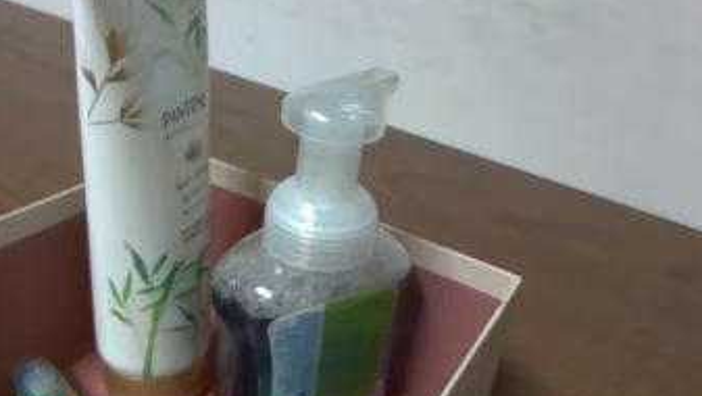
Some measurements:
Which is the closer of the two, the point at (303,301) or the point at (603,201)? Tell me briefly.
The point at (303,301), it seems.

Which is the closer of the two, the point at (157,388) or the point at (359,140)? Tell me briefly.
The point at (359,140), it seems.

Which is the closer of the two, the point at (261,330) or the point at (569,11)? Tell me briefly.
The point at (261,330), it seems.

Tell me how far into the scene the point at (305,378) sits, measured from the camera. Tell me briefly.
Estimated at 26.0 centimetres.

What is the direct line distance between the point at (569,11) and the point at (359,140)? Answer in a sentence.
They're about 39.9 centimetres apart.

